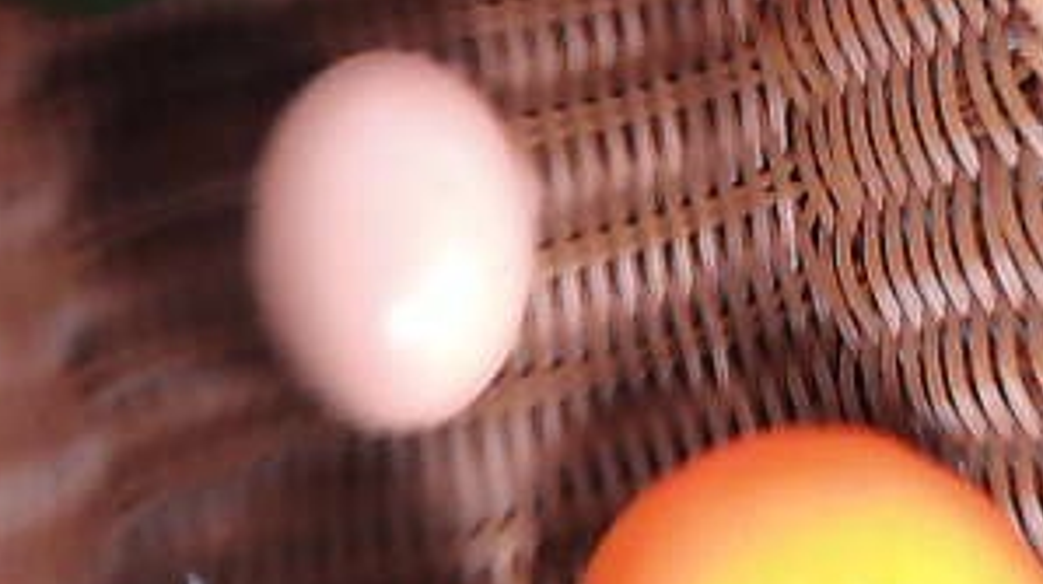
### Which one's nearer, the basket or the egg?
egg

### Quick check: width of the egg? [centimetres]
4.4

